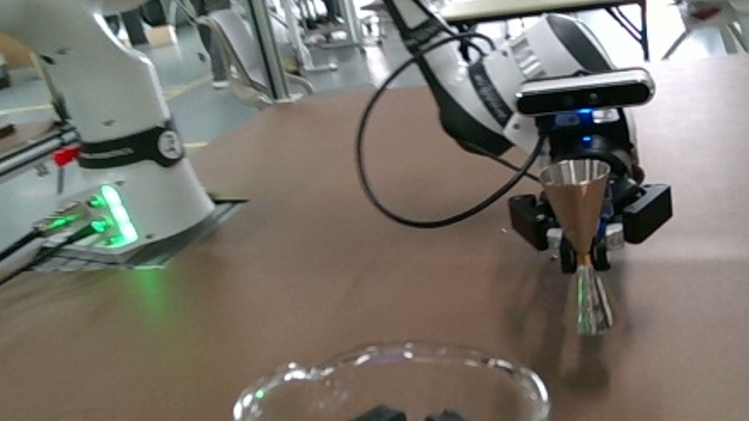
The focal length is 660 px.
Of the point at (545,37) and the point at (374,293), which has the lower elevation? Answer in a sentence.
The one that's lower is the point at (374,293).
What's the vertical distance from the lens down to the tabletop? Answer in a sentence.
The lens's height over the tabletop is 0.342 m.
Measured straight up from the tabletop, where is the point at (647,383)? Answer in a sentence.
Measured up from the tabletop, the point at (647,383) is at 0.000 m.
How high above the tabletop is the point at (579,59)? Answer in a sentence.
The point at (579,59) is 0.202 m above the tabletop.
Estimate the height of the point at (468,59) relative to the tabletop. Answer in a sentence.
Relative to the tabletop, the height of the point at (468,59) is 0.208 m.
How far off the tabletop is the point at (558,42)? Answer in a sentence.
The point at (558,42) is 0.217 m above the tabletop.
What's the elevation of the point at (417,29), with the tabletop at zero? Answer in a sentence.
Relative to the tabletop, the height of the point at (417,29) is 0.243 m.
